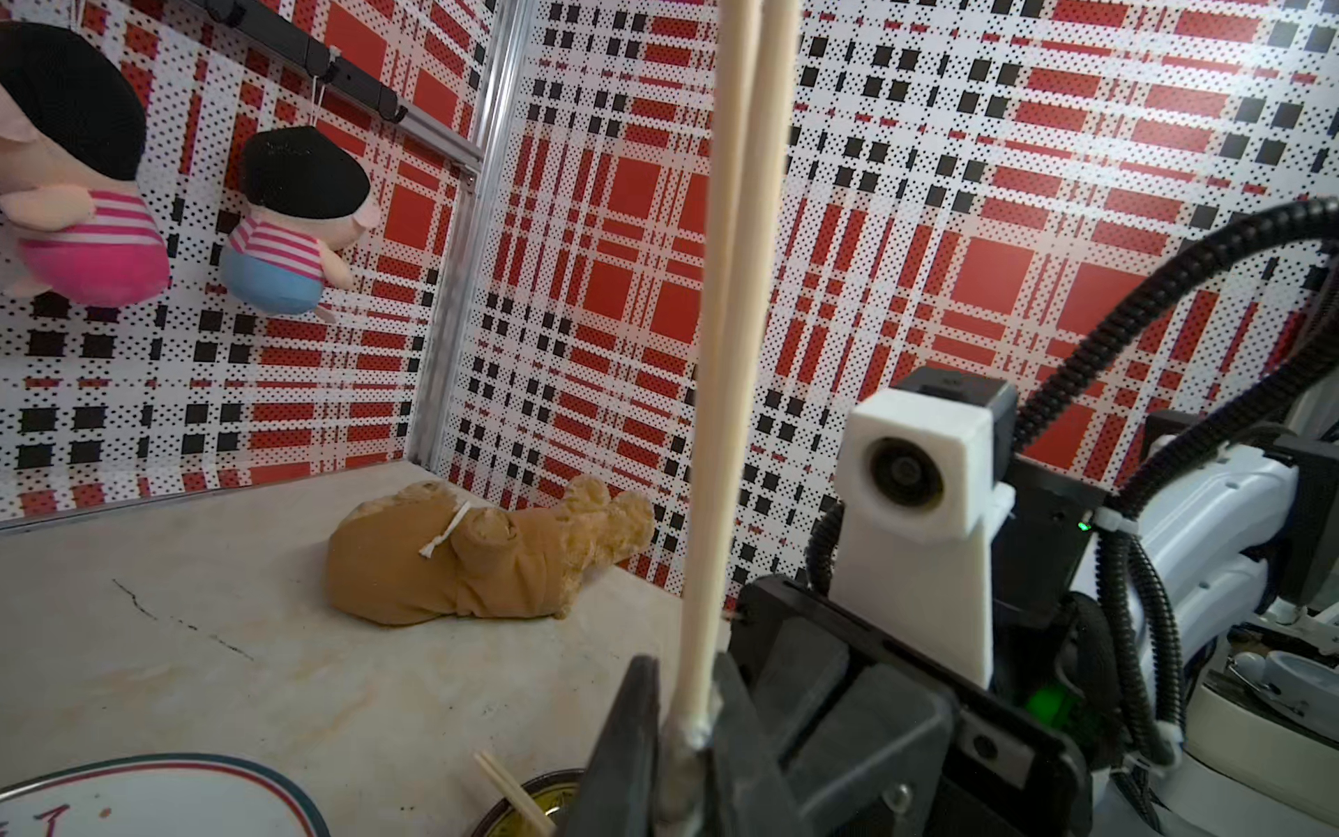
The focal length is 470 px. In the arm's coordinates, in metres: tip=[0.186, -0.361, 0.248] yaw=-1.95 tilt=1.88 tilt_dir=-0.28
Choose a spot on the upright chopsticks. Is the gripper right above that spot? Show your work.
Upright chopsticks: pixel (731, 290)
Going straight down, the gripper lands: below the image
Offset right in the image ~ -0.015 m
Offset up in the image ~ -0.031 m, after correcting for the viewing angle (in raw pixels, the point is above the landing spot)
Image right, in the arm's axes = (cos(yaw), sin(yaw)) = (cos(-1.95), sin(-1.95)) = (-0.370, -0.929)
Image up, in the arm's axes = (-sin(yaw), cos(yaw)) = (0.929, -0.370)
Move = offset right * image right + offset up * image up = -0.015 * (-0.370, -0.929) + (-0.031) * (0.929, -0.370) = (-0.023, 0.025) m
New position = tip + move = (0.186, -0.361) + (-0.023, 0.025) = (0.163, -0.336) m
Distance to move = sqrt((-0.023)**2 + 0.025**2) = 0.034 m
Lined up (within 0.02 m)? 0.034 >= 0.02, so no
